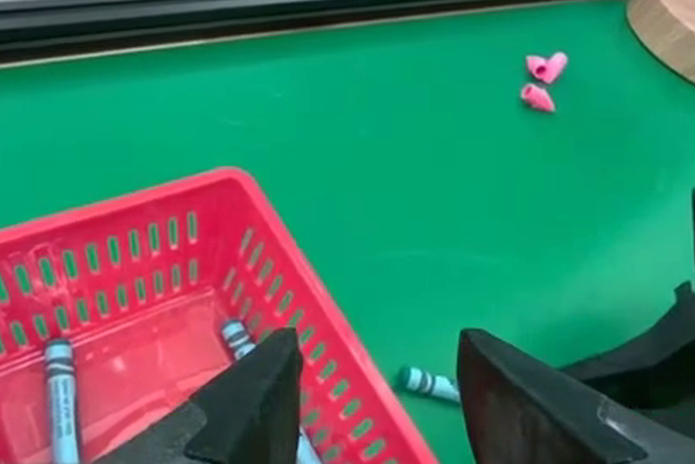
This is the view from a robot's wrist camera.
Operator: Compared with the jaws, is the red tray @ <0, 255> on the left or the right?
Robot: left
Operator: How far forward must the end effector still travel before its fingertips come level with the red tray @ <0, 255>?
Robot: 5cm
